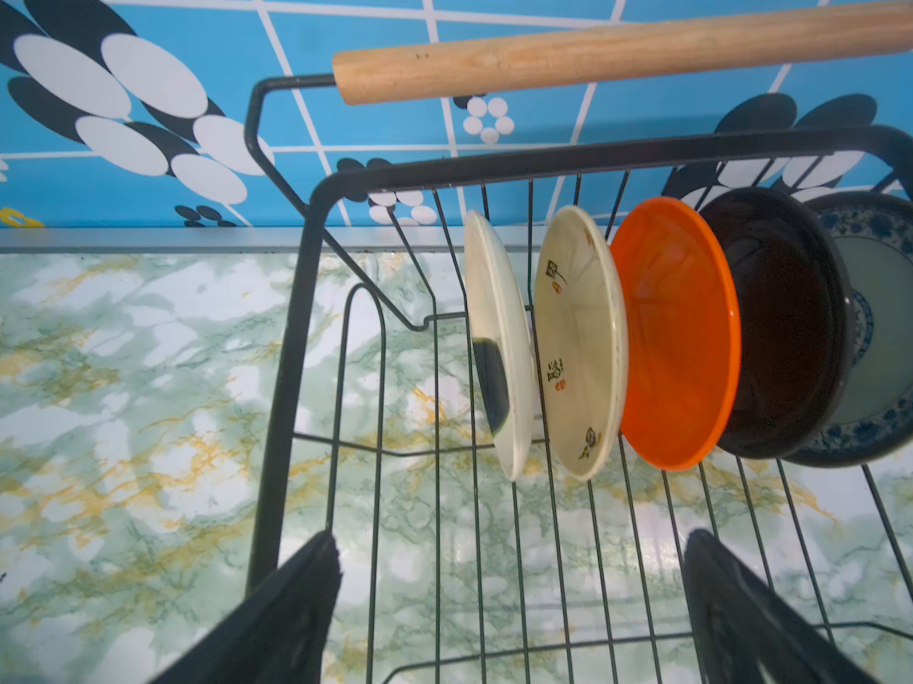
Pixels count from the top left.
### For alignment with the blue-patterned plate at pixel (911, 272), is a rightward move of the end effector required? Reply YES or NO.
YES

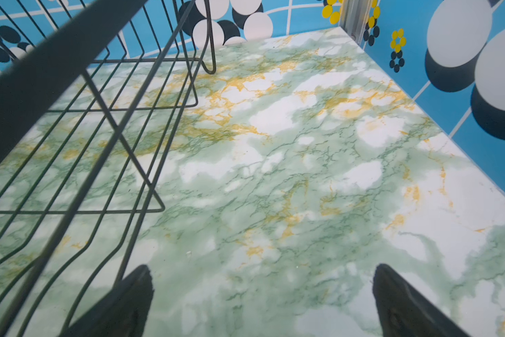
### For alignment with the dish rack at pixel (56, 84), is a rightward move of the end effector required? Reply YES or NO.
NO

